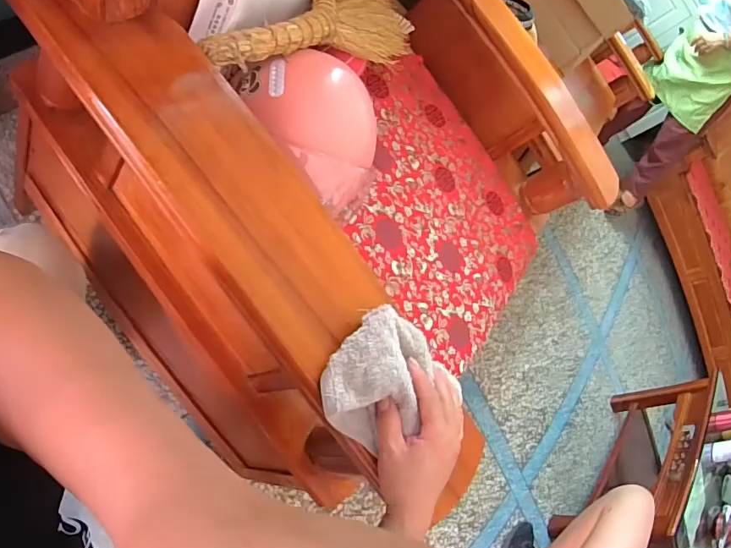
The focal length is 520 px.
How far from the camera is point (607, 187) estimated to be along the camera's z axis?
0.883 metres

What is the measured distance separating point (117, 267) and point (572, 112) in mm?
847

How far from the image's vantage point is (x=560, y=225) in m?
1.873

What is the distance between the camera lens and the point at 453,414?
0.451 metres

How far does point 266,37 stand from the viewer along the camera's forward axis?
528 mm

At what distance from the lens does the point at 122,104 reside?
38.4 centimetres

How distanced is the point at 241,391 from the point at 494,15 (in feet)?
2.475

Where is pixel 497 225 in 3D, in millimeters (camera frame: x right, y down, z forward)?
(246, -87, 940)

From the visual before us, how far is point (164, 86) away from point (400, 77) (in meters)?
0.553

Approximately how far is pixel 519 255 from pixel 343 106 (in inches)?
19.72

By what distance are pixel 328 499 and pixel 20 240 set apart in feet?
1.548

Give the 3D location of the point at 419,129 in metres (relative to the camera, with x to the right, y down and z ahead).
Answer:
(0.102, -0.247, 0.881)

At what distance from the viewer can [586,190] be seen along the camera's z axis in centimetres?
89.9

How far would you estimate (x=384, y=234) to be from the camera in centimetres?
77.5

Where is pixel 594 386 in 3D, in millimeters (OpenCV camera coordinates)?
(856, 391, 1740)

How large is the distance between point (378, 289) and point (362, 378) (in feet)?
0.330

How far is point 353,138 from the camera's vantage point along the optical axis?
616 mm

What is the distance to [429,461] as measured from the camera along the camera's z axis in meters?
0.412
